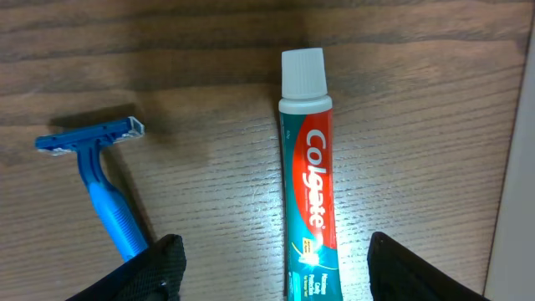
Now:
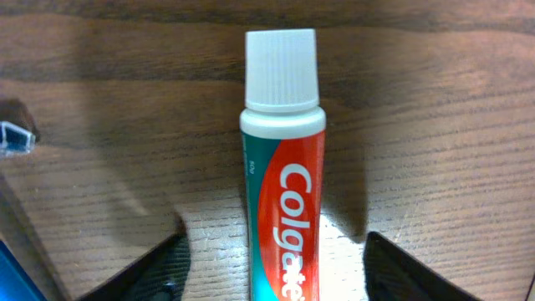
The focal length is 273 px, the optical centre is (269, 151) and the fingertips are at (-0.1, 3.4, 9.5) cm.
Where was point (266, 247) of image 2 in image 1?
[298, 188]
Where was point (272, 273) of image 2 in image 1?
[302, 207]
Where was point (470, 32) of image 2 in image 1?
[424, 41]
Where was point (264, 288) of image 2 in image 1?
[297, 218]
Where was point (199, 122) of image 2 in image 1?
[248, 111]
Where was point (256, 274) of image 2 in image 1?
[291, 209]
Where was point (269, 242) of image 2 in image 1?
[300, 183]
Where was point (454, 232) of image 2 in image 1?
[431, 183]
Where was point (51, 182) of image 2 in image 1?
[151, 157]
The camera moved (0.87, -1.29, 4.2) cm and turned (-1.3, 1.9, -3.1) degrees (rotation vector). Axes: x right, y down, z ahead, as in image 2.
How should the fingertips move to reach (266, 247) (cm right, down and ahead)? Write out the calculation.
Same point in image 1: (298, 188)
Lens distortion: small
Corrected for the turn = (298, 188) rotated by (1.3, -1.9, 3.1) degrees = (287, 183)
Shift in y = 183 − 247 = -64 px
Pixels from centre = 183 − 151 = 32 px
Depth = (focal length × move down − pixels from centre × move ahead) ÷ shift = (273 × (-1.29) − 32 × 4.2) ÷ (-64) = (-352.17 − 134.4) ÷ (-64) = -486.57 ÷ (-64) = 7.6 cm
Right of the camera = (x − centre x) × depth ÷ focal length = (266 − 269) × 7.6 ÷ 273 = -0.1 cm
Down from the camera = (y − centre y) × depth ÷ focal length = (247 − 151) × 7.6 ÷ 273 = 2.7 cm
From the fingertips = (right, down, depth) − fingertips = (-0.1, 2.7, 7.6) − (-0.1, 3.4, 9.5) = (0.0, -0.7, -1.9) cm
If I closed now, would that point be between the fingertips? maybe
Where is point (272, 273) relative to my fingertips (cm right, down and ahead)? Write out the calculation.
Same point in image 1: (302, 207)
Lens distortion: small
Corrected for the turn = (302, 207) rotated by (1.3, -1.9, 3.1) degrees = (290, 202)
Shift in y = 202 − 273 = -71 px
Pixels from centre = 202 − 151 = 51 px
Depth = (focal length × move down − pixels from centre × move ahead) ÷ shift = (273 × (-1.29) − 51 × 4.2) ÷ (-71) = (-352.17 − 214.2) ÷ (-71) = -566.37 ÷ (-71) = 8.0 cm
Right of the camera = (x − centre x) × depth ÷ focal length = (272 − 269) × 8.0 ÷ 273 = 0.1 cm
Down from the camera = (y − centre y) × depth ÷ focal length = (273 − 151) × 8.0 ÷ 273 = 3.6 cm
From the fingertips = (right, down, depth) − fingertips = (0.1, 3.6, 8.0) − (-0.1, 3.4, 9.5) = (0.2, 0.2, -1.5) cm
If I closed now, would that point be between the fingertips? yes
